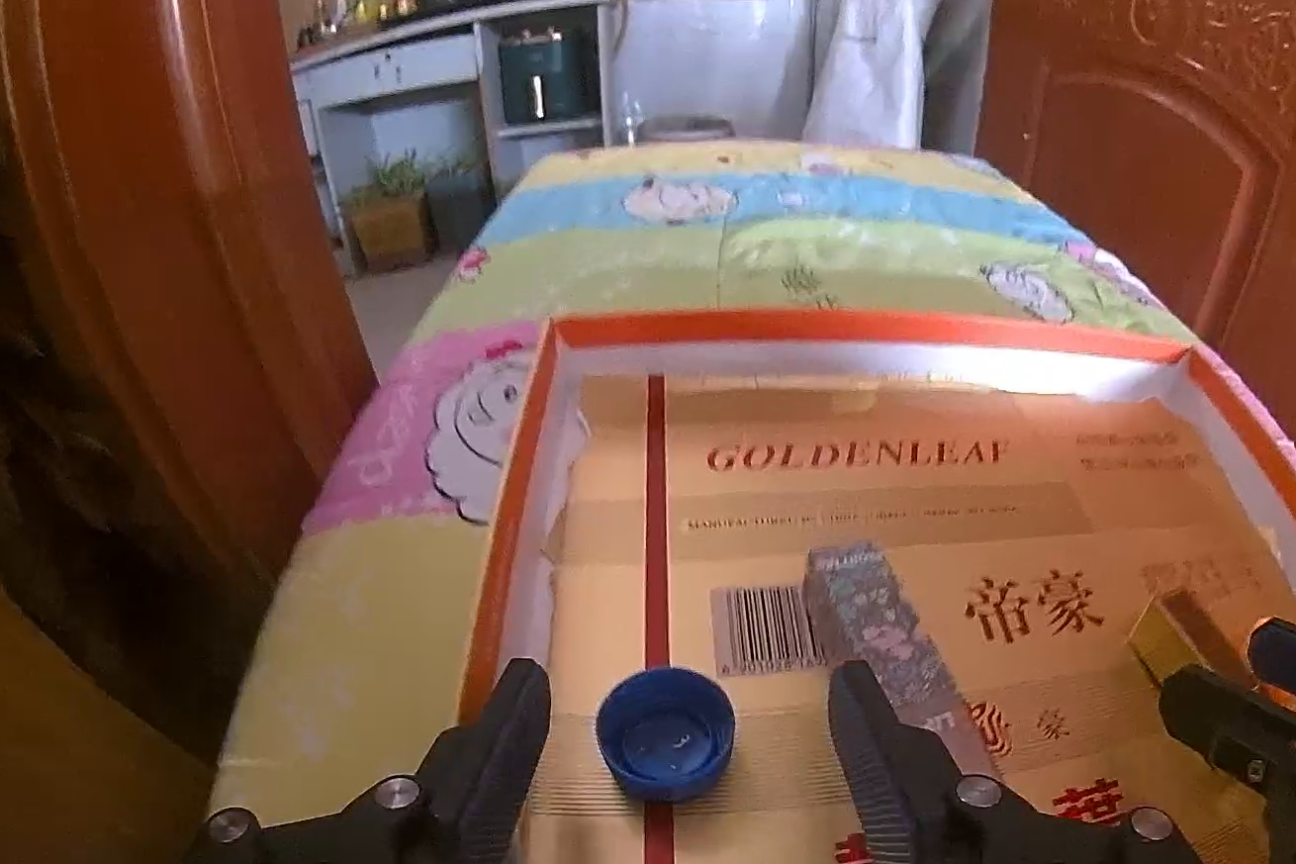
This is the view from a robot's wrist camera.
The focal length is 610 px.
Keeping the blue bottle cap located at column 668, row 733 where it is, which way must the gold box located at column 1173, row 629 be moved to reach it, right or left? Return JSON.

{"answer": "left"}

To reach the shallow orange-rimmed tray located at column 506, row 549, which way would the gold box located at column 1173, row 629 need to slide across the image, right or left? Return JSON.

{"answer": "left"}

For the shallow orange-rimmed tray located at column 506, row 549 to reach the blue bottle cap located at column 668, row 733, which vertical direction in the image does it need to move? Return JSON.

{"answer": "down"}

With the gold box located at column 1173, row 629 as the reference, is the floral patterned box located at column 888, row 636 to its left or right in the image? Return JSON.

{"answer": "left"}

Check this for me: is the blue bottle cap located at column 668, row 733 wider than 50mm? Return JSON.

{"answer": false}

